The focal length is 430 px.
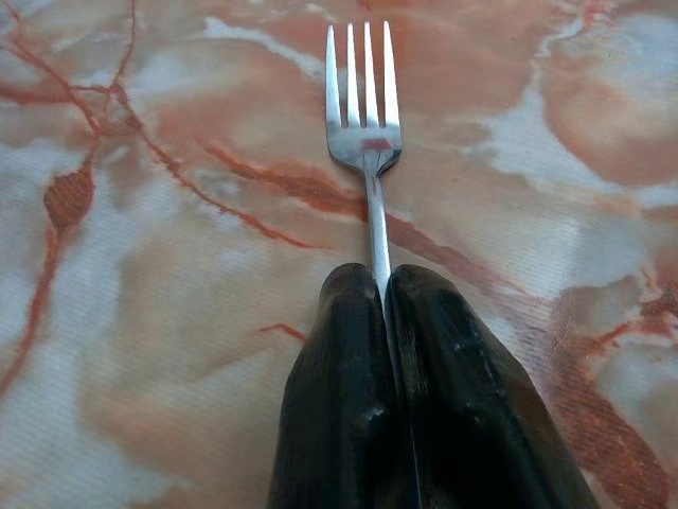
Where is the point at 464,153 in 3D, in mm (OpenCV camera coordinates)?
(36, -28, 122)

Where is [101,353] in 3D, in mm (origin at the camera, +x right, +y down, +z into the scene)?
(-52, 22, 93)

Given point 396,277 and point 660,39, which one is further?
point 660,39

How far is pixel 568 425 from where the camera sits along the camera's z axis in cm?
8.5

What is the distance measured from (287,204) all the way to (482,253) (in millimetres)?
51

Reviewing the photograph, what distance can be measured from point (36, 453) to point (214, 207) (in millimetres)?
64

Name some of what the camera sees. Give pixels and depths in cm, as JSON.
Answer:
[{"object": "silver fork", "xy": [364, 140], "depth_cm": 12.3}]

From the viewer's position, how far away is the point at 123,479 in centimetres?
8.0

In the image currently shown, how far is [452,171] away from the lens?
0.119 meters

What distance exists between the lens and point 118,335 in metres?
0.095

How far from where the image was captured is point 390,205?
0.113 m

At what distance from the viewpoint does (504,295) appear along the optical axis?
0.326 feet

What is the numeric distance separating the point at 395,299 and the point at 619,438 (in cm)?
5.1

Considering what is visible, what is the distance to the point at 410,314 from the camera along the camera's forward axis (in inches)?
3.49

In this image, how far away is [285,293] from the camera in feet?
0.328

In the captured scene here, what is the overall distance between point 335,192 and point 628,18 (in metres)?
0.134

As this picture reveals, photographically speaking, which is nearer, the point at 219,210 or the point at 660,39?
the point at 219,210
